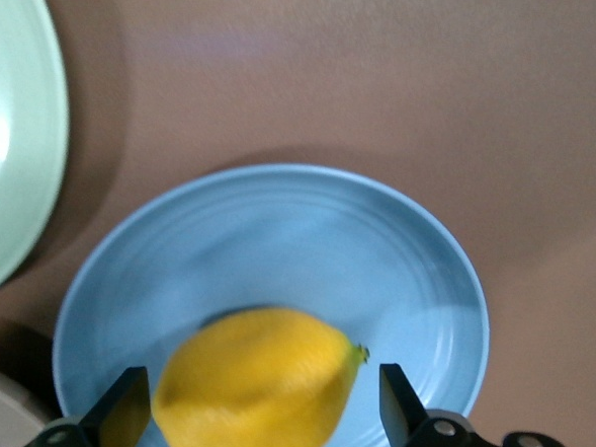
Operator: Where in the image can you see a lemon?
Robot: <259, 381>
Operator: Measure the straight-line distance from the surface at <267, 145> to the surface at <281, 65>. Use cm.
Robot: 3.4
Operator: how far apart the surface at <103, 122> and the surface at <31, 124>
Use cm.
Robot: 2.6
